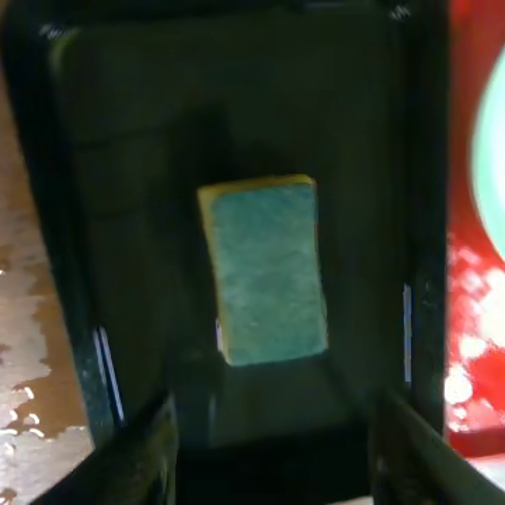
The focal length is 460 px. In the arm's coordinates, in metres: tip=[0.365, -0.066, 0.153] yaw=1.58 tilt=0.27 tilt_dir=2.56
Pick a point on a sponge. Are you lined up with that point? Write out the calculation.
Sponge: pixel (264, 267)
Where the gripper would land: (233, 260)
Gap right in the picture ≈ 0.015 m
Gap up in the picture ≈ -0.004 m
Picture right, in the arm's axes = (cos(yaw), sin(yaw)) = (cos(1.58), sin(1.58)) = (-0.009, 1.000)
Picture up, in the arm's axes = (-sin(yaw), cos(yaw)) = (-1.000, -0.009)
Move = gap right · picture right + gap up · picture up = 0.015 · (-0.009, 1.000) + (-0.004) · (-1.000, -0.009) = (0.004, 0.015) m
Goal = tip + move = (0.365, -0.066) + (0.004, 0.015) = (0.369, -0.051) m
Distance to move = √(0.004² + 0.015²) = 0.016 m
Lined up (within 0.02 m)? 0.016 < 0.02, so yes
